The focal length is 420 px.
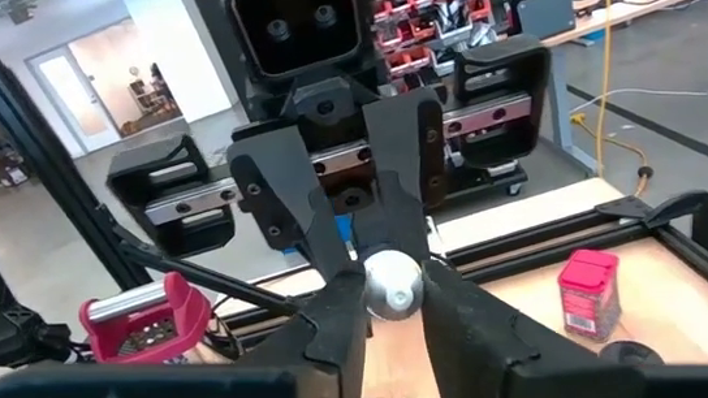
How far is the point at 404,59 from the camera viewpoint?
2076 mm

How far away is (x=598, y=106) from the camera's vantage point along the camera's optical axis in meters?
2.96

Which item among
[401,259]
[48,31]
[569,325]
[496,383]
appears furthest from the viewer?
[48,31]

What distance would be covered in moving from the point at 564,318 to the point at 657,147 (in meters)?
2.33

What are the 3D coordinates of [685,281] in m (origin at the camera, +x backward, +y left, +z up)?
(-0.507, -0.400, -0.100)

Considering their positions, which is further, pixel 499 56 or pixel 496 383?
pixel 499 56

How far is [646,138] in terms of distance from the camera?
241.7 cm

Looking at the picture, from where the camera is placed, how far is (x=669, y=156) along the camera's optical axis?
7.199 ft

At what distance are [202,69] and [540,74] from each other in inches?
208.43

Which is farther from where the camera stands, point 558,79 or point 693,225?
point 558,79

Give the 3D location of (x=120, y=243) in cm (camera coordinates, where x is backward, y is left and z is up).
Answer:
(-56.2, 31.6, -6.1)

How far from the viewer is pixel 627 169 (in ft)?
7.28

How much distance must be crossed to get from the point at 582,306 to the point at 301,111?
1.401ft

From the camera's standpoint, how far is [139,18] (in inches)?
182.44

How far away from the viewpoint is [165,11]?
4.62 m

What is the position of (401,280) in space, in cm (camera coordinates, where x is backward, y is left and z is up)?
(-10.5, -1.2, -2.0)

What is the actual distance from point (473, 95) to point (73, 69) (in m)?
5.72

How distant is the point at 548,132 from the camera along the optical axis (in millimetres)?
2694

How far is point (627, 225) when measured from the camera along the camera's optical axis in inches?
23.42

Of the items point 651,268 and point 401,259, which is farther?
point 651,268

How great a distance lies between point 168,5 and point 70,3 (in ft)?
3.32

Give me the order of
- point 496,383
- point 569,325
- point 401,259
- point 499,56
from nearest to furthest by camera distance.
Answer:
1. point 496,383
2. point 401,259
3. point 499,56
4. point 569,325

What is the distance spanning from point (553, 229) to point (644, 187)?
179.4 centimetres
